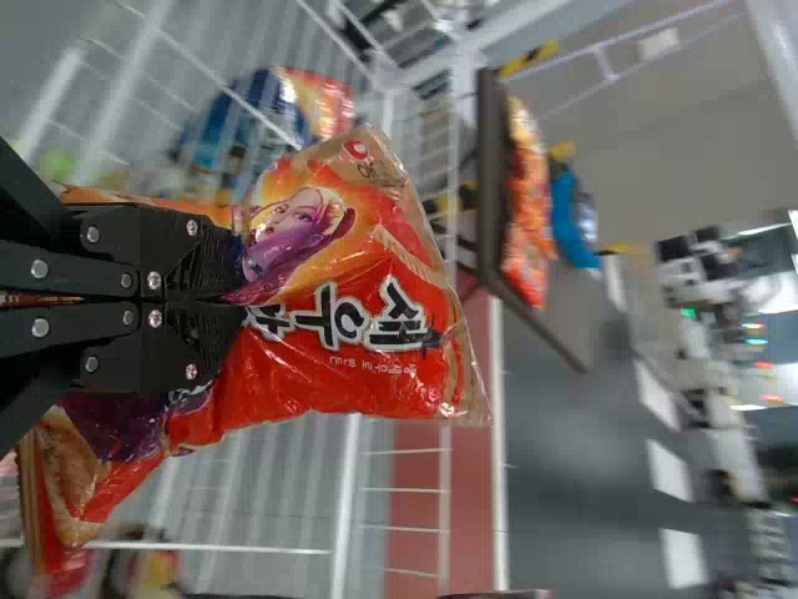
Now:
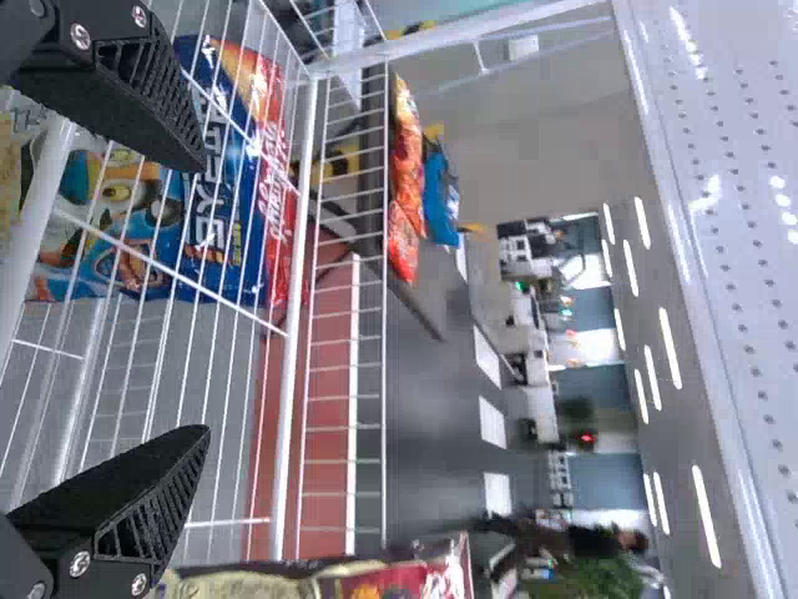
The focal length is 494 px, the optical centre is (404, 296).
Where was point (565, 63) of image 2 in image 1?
[709, 50]
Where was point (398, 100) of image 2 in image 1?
[512, 121]
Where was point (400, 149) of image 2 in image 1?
[517, 168]
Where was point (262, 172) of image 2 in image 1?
hidden
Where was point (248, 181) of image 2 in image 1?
hidden
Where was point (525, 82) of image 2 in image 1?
[661, 81]
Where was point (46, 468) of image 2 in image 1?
[151, 486]
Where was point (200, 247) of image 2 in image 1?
hidden
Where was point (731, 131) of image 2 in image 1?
out of view
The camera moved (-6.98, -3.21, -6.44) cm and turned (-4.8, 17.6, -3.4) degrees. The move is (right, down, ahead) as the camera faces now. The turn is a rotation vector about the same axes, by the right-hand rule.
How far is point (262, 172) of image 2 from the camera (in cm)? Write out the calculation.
In image 1: hidden, so can't triangulate
Depth ≈ 49.6 cm
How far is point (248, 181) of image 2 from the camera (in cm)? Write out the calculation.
In image 1: hidden, so can't triangulate
Depth ≈ 48.4 cm
